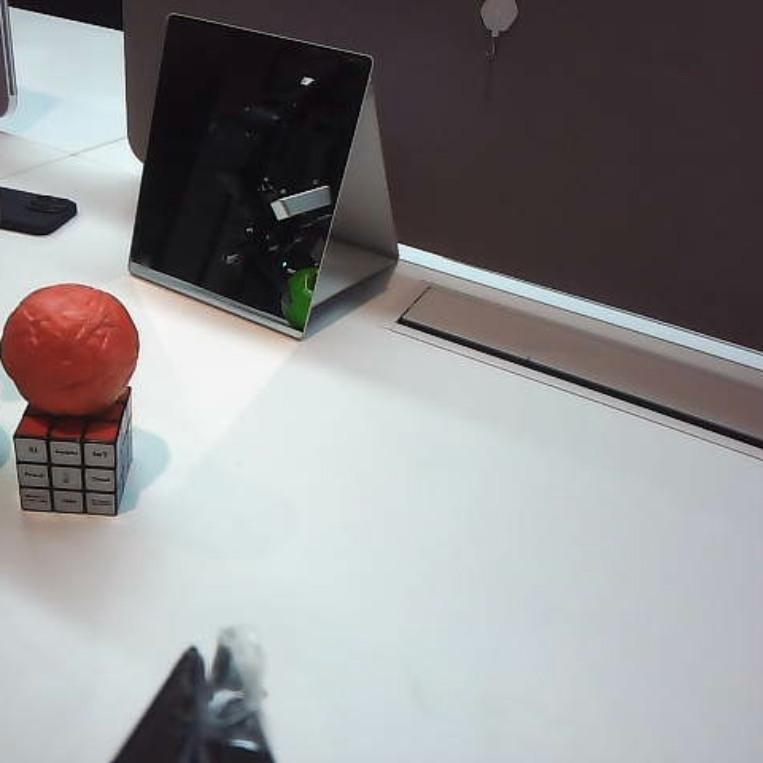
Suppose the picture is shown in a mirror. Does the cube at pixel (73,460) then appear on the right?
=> yes
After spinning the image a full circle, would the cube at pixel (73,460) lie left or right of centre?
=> left
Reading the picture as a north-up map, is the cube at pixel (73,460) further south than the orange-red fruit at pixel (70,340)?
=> yes
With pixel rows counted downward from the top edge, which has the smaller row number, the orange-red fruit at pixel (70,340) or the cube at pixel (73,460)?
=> the orange-red fruit
